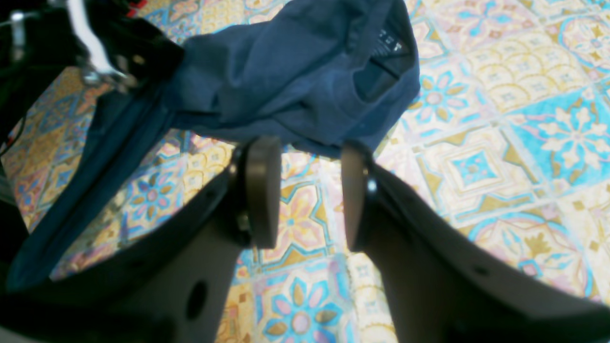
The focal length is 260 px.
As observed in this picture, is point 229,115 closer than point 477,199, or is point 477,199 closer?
point 477,199

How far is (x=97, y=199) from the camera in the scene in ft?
1.145

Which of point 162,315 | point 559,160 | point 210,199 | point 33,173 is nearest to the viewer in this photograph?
point 162,315

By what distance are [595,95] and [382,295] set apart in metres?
0.265

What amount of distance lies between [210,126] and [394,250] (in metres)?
0.324

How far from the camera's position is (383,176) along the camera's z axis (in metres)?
0.091

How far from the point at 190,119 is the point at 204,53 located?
8.9cm

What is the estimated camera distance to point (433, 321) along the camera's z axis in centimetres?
6.3

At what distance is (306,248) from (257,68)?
20.2 centimetres

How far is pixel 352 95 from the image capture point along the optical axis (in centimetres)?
23.7

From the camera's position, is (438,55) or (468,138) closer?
(468,138)

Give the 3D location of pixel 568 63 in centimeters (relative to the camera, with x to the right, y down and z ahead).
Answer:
(26.1, -10.7, 25.4)

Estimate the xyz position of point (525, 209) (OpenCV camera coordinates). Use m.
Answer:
(0.179, 0.031, 0.211)

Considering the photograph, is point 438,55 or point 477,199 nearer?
point 477,199

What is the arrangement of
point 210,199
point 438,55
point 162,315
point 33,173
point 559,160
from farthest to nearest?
point 33,173 → point 438,55 → point 559,160 → point 210,199 → point 162,315

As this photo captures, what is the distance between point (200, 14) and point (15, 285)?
507 mm

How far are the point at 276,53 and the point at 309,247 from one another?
218 millimetres

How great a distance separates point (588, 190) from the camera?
204 millimetres

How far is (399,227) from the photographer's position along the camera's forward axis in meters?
0.074

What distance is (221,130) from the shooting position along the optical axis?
34.4 centimetres

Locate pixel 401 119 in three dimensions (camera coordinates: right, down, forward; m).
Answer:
(0.104, -0.056, 0.282)

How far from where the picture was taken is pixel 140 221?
0.325m

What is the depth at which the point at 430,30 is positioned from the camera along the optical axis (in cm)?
32.4
